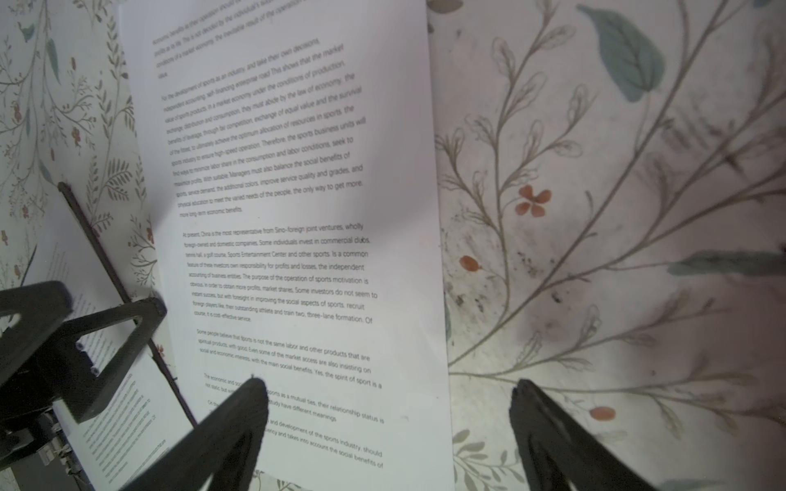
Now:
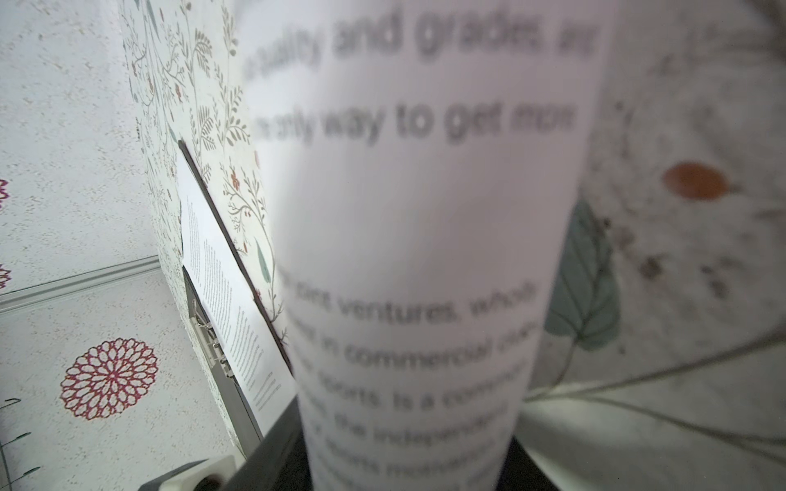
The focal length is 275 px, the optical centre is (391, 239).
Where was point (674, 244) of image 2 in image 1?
[464, 289]
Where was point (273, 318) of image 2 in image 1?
[176, 375]
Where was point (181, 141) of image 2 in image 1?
[63, 183]
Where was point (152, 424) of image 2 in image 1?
out of view
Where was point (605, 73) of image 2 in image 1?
[436, 216]
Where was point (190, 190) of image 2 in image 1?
[67, 236]
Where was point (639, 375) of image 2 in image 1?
[459, 355]
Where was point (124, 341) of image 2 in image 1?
out of view
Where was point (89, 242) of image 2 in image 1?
out of view
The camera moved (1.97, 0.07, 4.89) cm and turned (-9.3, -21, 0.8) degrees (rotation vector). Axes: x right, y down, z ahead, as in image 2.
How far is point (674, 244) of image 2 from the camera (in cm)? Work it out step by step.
Match in image 1: (464, 289)
Lens distortion: small
With the camera's turn undone = (464, 289) rotated by (9.3, 21, -0.8) degrees = (588, 246)
Shift in x = 588 - 674 = -86 px
Pixels from centre = 588 - 391 = 197 px
Depth = (focal length × move right - pixels from centre × move ahead) / shift = (275 × 1.97 - 197 × 4.89) / (-86) = (541.75 - 963.33) / (-86) = -421.58 / (-86) = 4.9 cm
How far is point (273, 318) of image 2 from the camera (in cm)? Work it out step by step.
Match in image 1: (176, 375)
Lens distortion: small, but non-square pixels can throw off triangulation
Depth by eye ≈ 21.1 cm
